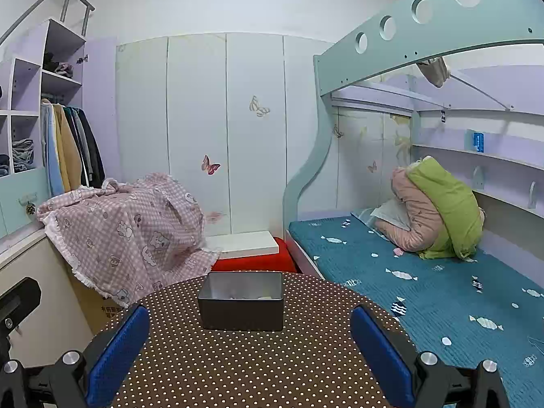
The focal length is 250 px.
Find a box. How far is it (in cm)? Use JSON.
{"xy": [232, 300], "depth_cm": 39.0}
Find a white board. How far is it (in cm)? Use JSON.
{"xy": [196, 94], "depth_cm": 142.8}
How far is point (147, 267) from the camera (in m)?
0.97
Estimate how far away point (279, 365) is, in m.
0.33
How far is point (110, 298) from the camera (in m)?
1.03
